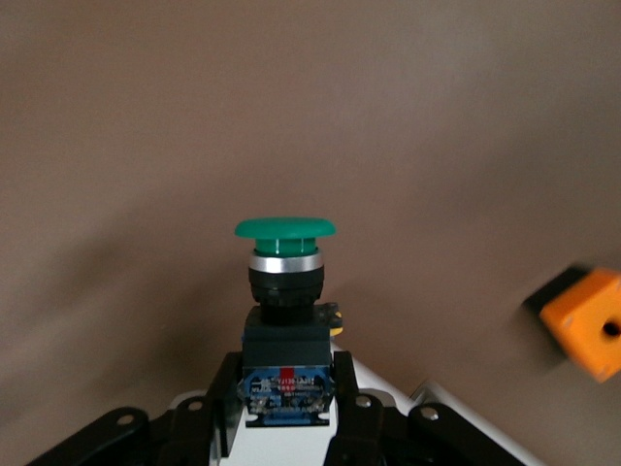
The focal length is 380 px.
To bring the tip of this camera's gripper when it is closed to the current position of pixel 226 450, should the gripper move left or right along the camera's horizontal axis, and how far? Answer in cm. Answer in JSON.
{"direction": "left", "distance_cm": 1.8}

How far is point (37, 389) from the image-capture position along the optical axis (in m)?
0.411

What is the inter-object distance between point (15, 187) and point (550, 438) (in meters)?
0.656

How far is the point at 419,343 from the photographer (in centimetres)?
41.9

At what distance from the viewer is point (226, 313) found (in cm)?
40.6

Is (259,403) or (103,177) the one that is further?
(103,177)

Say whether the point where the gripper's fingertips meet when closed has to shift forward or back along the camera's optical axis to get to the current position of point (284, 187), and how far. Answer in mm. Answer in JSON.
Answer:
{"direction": "forward", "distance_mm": 228}

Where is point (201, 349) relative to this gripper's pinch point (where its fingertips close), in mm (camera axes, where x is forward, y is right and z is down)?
(247, -111, 67)

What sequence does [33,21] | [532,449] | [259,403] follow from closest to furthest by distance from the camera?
[259,403]
[33,21]
[532,449]

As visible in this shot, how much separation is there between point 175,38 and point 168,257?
221mm

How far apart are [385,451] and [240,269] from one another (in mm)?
313

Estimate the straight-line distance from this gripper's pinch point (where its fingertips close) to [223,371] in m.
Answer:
0.033

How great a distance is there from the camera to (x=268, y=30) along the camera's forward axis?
371mm

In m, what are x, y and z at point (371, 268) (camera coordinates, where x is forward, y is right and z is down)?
(0.406, 0.063, 0.037)

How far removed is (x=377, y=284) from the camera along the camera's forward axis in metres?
0.409

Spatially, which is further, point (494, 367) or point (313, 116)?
point (494, 367)

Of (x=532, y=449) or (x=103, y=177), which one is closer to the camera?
(x=103, y=177)

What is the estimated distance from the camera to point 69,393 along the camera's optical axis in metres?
0.413

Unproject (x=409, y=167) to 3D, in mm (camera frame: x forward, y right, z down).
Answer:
(394, 102, -70)

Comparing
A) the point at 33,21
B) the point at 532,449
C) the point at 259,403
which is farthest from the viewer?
the point at 532,449

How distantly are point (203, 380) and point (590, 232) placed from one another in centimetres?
45.8

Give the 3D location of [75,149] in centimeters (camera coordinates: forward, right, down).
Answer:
(37.9, -24.2, -8.7)

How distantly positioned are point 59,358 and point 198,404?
0.386 meters

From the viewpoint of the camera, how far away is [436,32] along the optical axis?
0.377m

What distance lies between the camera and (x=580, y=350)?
358 mm

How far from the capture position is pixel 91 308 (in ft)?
1.315

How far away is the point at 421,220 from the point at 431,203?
0.069 feet
